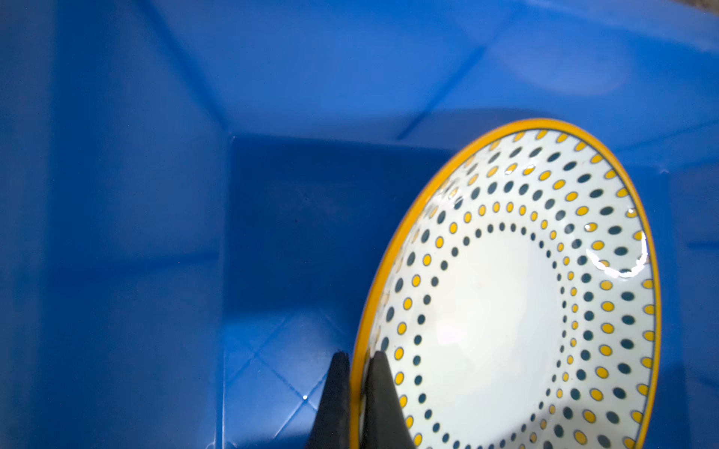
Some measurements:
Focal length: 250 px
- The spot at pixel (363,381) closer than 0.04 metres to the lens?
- nope
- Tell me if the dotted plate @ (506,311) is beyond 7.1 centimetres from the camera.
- yep
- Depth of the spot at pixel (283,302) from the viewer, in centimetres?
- 14 centimetres.
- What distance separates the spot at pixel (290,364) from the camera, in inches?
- Approximately 5 inches.
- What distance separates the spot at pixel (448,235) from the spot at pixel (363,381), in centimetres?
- Looks like 7 centimetres.
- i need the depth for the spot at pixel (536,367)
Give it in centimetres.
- Approximately 16 centimetres.
